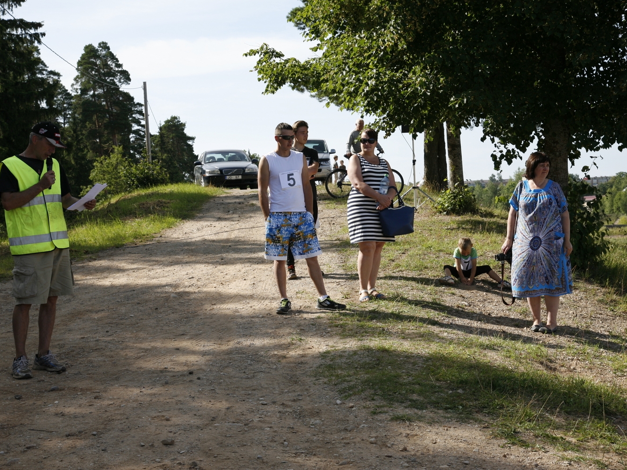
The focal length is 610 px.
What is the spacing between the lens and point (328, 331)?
627 centimetres

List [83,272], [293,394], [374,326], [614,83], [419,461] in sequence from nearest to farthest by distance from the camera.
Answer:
[419,461], [293,394], [374,326], [614,83], [83,272]

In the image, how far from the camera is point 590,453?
12.8 feet

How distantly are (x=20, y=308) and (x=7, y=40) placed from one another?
3239cm

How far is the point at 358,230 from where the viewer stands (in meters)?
7.16

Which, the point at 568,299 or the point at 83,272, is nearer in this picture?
the point at 568,299

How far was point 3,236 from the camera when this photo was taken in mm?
17437

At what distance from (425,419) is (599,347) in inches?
134

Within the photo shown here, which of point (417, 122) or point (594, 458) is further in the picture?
point (417, 122)

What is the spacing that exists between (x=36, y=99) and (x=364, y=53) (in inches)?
1087

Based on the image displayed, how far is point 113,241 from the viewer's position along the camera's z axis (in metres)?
13.6

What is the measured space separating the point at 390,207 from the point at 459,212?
335 inches

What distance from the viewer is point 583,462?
12.3 feet

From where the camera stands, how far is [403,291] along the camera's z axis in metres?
8.19

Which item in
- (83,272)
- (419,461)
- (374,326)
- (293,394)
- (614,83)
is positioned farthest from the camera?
(83,272)

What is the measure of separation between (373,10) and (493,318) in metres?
6.21

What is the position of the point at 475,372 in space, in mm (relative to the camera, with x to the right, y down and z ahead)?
(1324, 1127, 5006)

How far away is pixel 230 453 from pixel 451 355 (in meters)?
2.53

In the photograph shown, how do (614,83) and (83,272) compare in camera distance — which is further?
(83,272)

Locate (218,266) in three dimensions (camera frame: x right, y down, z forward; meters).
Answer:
(-1.62, 0.55, 10.53)

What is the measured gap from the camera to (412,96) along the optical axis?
10.4 meters

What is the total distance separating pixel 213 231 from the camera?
14371 millimetres

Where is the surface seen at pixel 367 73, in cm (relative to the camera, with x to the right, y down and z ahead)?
(95, -282, 1072)
